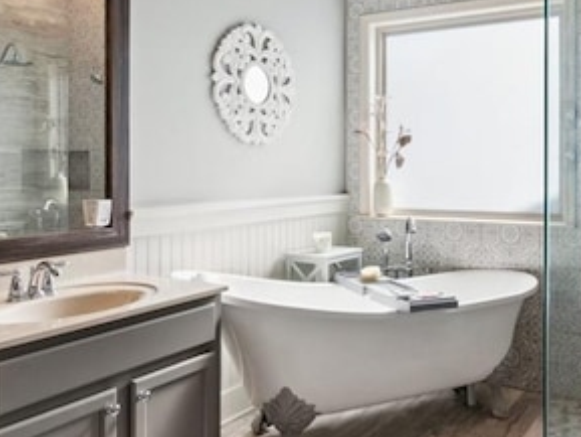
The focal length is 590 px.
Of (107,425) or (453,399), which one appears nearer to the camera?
(107,425)

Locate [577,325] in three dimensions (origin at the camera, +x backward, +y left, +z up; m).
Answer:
(-2.55, -1.31, -0.49)

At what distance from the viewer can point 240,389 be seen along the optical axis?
3069mm

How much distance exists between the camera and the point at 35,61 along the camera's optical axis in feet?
7.60

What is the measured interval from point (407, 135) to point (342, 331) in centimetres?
152

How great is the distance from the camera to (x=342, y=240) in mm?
3707

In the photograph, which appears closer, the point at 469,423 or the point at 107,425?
the point at 107,425

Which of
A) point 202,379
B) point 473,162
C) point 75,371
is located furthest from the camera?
point 473,162

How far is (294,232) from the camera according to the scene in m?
3.38

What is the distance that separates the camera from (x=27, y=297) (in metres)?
2.15

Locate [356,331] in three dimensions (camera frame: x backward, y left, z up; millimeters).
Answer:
(-2415, -281, -447)

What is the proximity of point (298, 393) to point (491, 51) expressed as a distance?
2.09 m

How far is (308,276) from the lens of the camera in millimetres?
3271

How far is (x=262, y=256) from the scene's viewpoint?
3198 millimetres

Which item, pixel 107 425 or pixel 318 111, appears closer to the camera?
pixel 107 425

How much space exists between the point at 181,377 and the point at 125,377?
0.22 m

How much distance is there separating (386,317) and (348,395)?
38cm

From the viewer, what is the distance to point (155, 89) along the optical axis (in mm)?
2644

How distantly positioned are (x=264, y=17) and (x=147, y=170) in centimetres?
104

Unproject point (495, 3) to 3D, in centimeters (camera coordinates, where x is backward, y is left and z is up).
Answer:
(-301, -112, 118)

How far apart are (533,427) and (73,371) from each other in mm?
2003

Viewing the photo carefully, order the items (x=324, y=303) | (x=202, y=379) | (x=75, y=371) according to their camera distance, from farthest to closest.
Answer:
(x=324, y=303), (x=202, y=379), (x=75, y=371)

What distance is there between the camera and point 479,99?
326 cm
